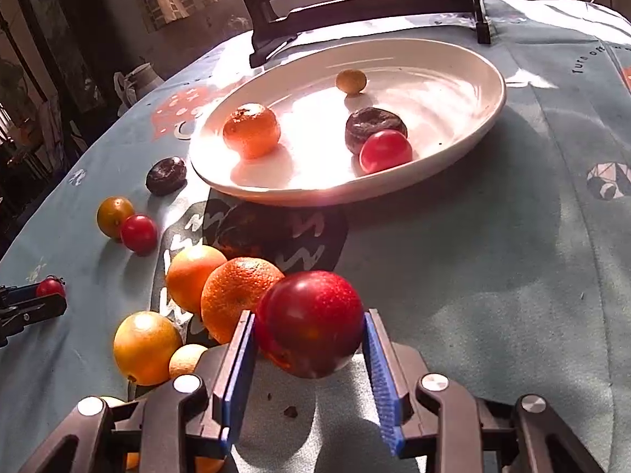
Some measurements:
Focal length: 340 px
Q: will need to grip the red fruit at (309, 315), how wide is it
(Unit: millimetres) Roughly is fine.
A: Approximately 36mm.
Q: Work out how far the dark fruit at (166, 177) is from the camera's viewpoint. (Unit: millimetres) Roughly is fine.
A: Its depth is about 287mm.
